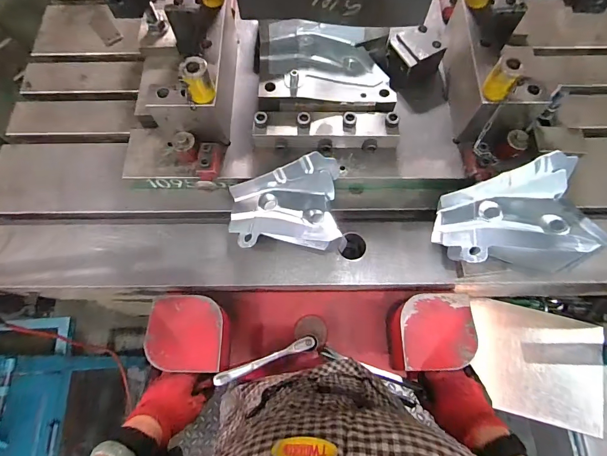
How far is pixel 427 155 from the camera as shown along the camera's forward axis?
2.052 feet

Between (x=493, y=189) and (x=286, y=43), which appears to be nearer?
(x=493, y=189)

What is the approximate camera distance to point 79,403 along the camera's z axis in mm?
1180

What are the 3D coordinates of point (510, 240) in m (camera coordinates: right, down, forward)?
(0.314, 0.018, 0.528)

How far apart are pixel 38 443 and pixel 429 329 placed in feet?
2.822

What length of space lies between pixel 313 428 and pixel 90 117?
2.339ft

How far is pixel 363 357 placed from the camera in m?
0.617

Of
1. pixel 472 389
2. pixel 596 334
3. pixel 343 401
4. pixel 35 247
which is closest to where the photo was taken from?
pixel 343 401

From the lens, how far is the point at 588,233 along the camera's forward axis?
0.499m

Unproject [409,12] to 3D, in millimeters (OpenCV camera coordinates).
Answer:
(131, -265, 430)

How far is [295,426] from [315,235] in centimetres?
31.4

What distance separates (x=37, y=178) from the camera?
64.6cm

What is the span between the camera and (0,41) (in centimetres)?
165.6

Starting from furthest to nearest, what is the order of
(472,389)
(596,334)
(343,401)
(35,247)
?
(596,334), (35,247), (472,389), (343,401)

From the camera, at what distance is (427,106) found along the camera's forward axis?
65.6cm

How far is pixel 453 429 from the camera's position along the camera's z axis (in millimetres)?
467

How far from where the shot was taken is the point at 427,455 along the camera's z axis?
0.260 m

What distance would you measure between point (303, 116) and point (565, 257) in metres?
0.463

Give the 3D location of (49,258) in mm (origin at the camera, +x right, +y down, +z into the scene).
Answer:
(-440, 53, 605)

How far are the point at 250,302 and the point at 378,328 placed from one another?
241 mm

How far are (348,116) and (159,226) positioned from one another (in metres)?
0.392

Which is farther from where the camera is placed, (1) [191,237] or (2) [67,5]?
(2) [67,5]

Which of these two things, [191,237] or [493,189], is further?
[191,237]
